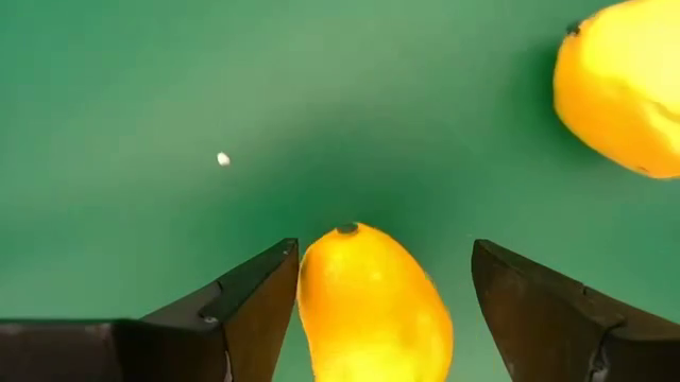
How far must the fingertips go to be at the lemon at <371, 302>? 0.6 in
